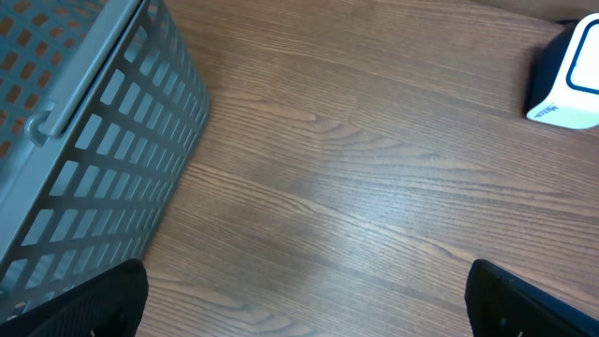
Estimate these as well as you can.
> Measure the straight-line distance from pixel [362, 249] to pixel [459, 255]. (in centimeters)
Measured point to point, pixel [362, 249] and pixel [459, 255] are 13.2 cm apart.
> camera to pixel [463, 166] distance pls
(in centimeters)
From the lens, pixel [463, 166] is about 43.4 cm away.
> Guess how far pixel [328, 312] is from the lens. (in centimeters)
Judging by eye, pixel [328, 312] is 41.0 cm from the camera.
